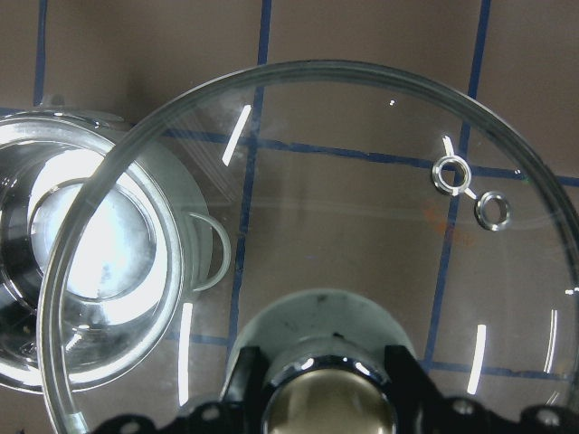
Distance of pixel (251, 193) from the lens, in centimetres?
46.8

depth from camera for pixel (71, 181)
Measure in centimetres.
42.8

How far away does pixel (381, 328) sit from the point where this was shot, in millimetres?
151

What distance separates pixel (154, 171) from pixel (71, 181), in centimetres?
13.9

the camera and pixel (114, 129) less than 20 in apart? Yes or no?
Yes

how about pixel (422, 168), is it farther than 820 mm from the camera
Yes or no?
No

